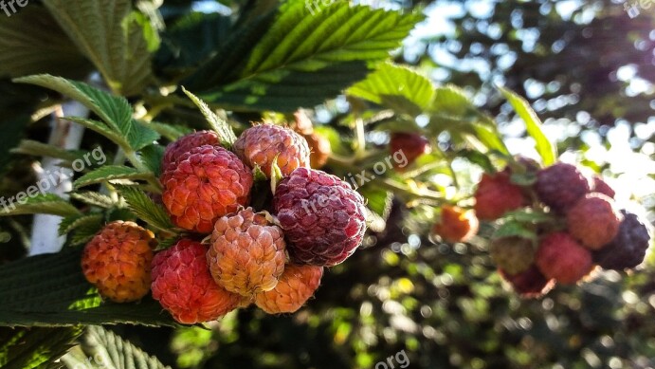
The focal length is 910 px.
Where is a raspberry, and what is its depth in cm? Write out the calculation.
Position in the image: (319, 217)
Opposite edges: (293, 171), (344, 260)
Span in the image = sqrt((344 - 293)^2 + (260 - 171)^2) = 103 px
Real span ≈ 1.7 cm
Distance from the camera = focal length * real span / span in the image = 910 * 1.7 / 103 = 15.0 cm
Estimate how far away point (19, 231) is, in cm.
23.3
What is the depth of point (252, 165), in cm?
15.5
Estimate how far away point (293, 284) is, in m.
0.16
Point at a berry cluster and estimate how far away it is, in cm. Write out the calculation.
Position in the image: (232, 230)
Opposite edges: (87, 278), (354, 193)
Span in the image = sqrt((354 - 87)^2 + (278 - 193)^2) = 280 px
Real span ≈ 4.6 cm
Distance from the camera = focal length * real span / span in the image = 910 * 4.6 / 280 = 14.9 cm
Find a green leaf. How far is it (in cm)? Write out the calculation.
Position in the image: (288, 89)
Opposite edges: (209, 102), (368, 72)
Span in the image = sqrt((368 - 209)^2 + (102 - 72)^2) = 162 px
Real span ≈ 3.8 cm
Distance from the camera = focal length * real span / span in the image = 910 * 3.8 / 162 = 21.3 cm
